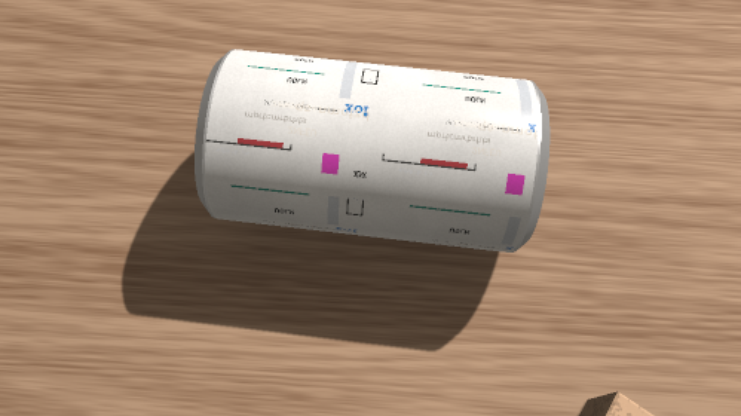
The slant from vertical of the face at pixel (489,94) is 67 deg.
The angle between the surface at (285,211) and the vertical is 14 deg.
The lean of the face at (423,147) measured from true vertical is 69 deg.
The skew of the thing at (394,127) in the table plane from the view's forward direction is 87 deg.
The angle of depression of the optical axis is 70 deg.
